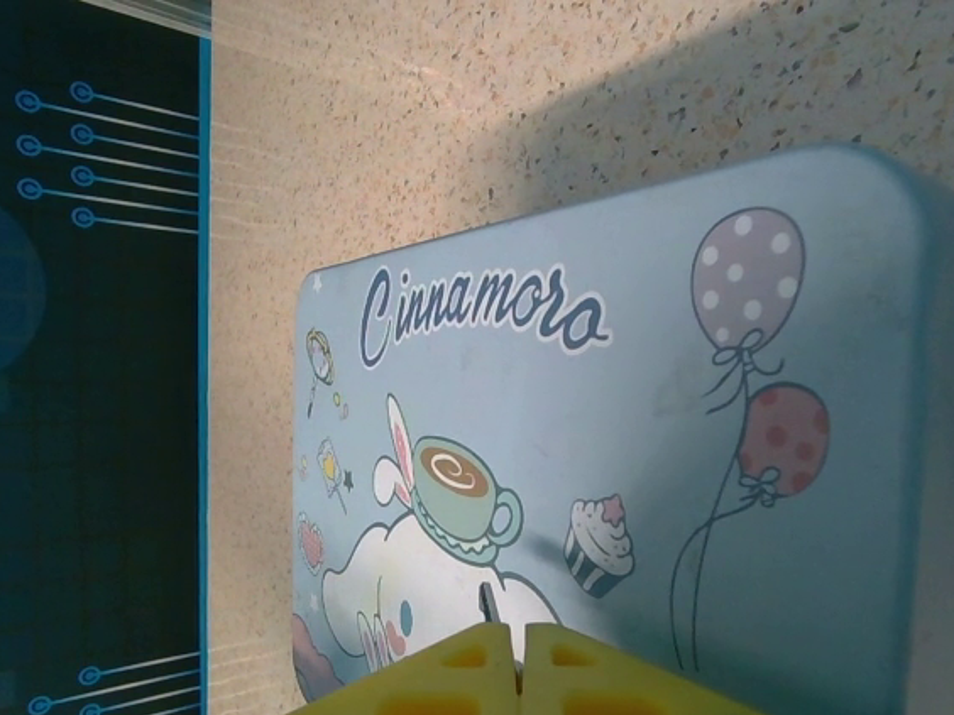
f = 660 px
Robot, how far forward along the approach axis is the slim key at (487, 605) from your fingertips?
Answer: 0.023 metres from the fingertips.
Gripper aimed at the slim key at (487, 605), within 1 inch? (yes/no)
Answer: yes
